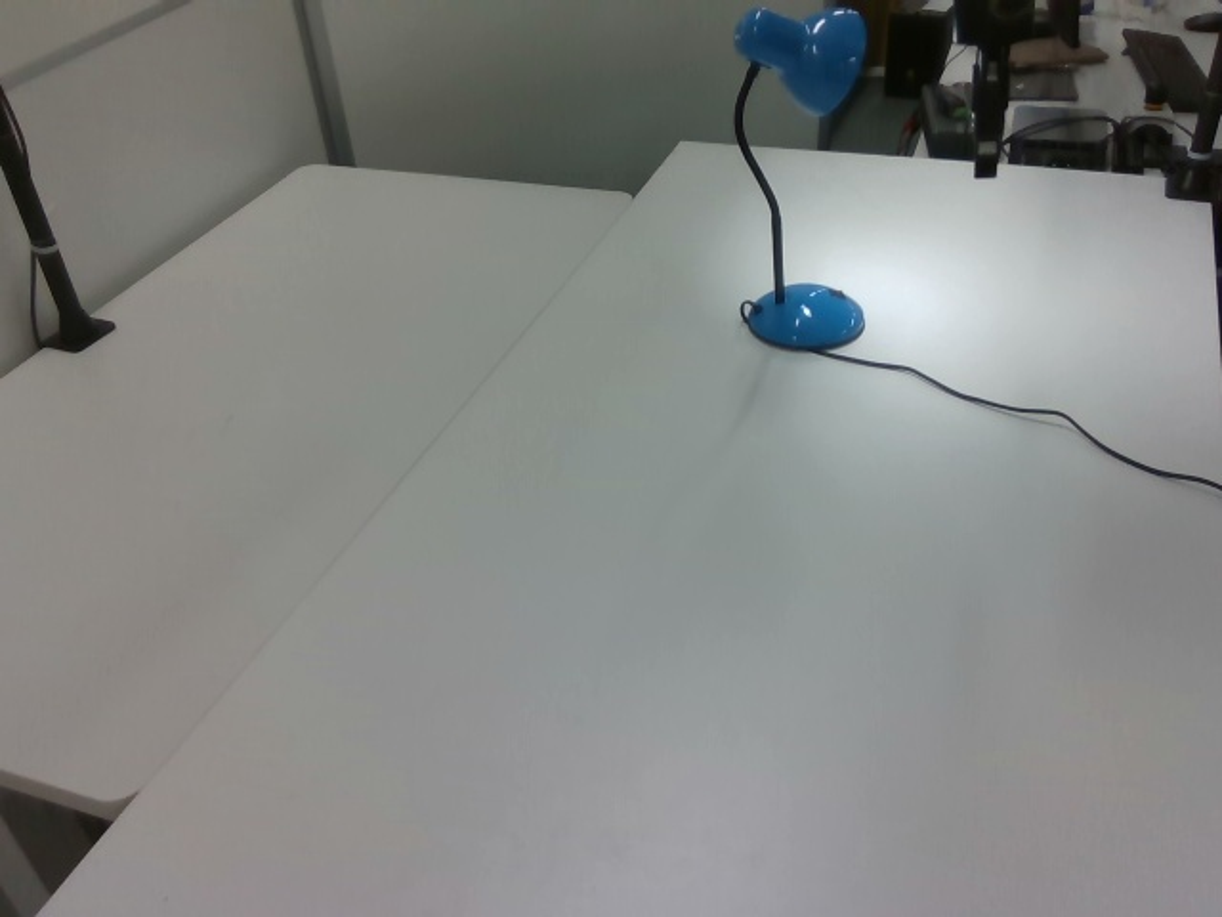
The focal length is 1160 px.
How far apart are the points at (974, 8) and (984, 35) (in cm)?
2.6
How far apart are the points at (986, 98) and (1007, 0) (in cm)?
8.7
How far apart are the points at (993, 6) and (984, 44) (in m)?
0.03
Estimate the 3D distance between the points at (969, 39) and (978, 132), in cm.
8.7
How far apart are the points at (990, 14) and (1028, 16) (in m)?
0.04
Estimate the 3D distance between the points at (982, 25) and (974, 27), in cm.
0.8
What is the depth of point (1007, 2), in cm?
107.8
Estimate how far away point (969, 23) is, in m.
1.10
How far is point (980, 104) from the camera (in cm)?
109.6
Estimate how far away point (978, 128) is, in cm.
111.2
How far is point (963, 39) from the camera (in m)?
1.11
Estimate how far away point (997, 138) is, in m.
1.13
